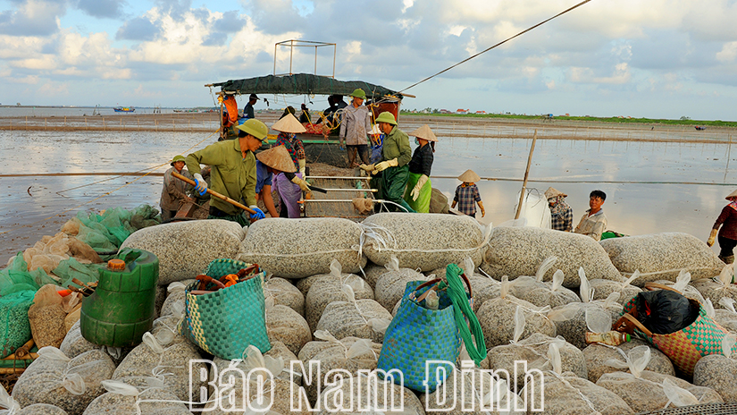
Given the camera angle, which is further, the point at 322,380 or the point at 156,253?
the point at 156,253

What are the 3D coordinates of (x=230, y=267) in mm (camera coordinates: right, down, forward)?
(-756, 330, 2636)

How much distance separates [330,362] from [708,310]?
231 cm

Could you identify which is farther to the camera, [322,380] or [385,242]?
[385,242]

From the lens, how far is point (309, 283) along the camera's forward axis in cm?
358

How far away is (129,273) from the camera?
244 centimetres

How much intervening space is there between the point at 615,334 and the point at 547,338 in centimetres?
46

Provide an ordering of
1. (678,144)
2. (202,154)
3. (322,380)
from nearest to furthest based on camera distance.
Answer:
1. (322,380)
2. (202,154)
3. (678,144)

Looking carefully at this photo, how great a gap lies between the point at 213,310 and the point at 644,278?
332 cm

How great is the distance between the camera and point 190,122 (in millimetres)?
50754

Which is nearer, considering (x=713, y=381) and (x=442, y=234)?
(x=713, y=381)

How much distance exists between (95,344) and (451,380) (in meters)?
1.85

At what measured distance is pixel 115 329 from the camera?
2438mm

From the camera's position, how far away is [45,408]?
6.37 feet

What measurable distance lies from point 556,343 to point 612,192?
11.9 m

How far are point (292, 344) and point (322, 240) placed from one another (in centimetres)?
108

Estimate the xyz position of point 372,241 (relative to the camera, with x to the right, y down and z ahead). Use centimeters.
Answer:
(3, 25, 362)

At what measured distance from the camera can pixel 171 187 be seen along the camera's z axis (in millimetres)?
6847

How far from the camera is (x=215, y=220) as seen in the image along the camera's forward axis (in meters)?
3.75

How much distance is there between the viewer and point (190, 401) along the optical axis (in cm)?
210

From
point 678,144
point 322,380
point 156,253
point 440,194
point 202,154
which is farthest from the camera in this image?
point 678,144

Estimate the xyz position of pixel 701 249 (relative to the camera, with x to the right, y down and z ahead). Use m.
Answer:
(2.71, 0.34, 3.95)

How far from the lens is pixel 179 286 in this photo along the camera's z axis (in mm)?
3148
